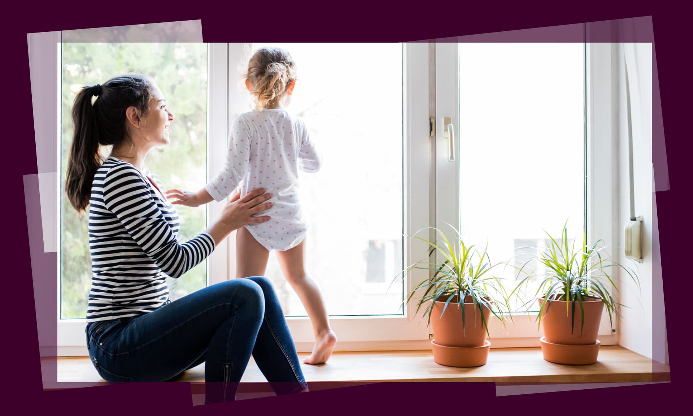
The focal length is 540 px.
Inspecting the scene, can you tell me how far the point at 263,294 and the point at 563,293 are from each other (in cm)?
105

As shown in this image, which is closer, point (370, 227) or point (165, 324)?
point (165, 324)

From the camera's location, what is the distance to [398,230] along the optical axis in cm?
207

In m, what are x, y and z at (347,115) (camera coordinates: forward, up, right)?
(2.05, 0.35, 0.00)

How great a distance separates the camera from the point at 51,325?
6.34 ft

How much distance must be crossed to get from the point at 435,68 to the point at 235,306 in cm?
118

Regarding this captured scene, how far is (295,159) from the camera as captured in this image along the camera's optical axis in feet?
6.11

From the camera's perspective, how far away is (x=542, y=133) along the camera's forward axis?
2125mm

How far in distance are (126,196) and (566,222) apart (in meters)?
1.44

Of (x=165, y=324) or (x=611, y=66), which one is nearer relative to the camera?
(x=165, y=324)

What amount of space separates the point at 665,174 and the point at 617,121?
35cm

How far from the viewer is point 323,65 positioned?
2027mm

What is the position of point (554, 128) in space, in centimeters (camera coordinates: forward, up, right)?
(212, 31, 82)

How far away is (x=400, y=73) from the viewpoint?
2049 mm

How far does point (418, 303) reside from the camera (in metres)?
1.99

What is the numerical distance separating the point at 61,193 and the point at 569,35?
2007 millimetres

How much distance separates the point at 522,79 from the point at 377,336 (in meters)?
1.15

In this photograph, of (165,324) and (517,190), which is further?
(517,190)

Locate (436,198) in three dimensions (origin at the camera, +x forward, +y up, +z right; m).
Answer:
(2.04, 0.04, 0.34)

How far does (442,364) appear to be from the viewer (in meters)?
1.83

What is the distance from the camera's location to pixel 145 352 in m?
1.42
